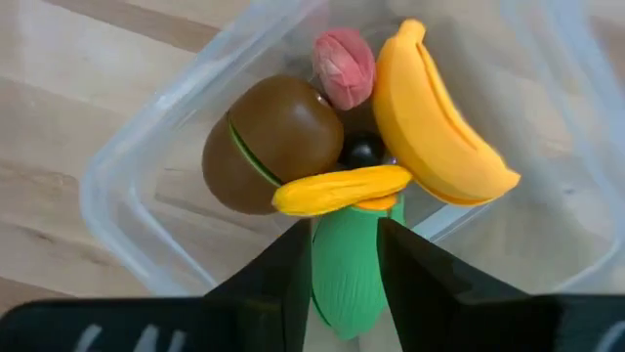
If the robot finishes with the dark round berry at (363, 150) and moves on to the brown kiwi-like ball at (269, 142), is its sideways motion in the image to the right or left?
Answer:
left
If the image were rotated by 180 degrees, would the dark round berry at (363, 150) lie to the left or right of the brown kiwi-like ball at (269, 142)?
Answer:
left
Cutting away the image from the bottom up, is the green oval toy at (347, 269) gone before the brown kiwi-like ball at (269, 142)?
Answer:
yes
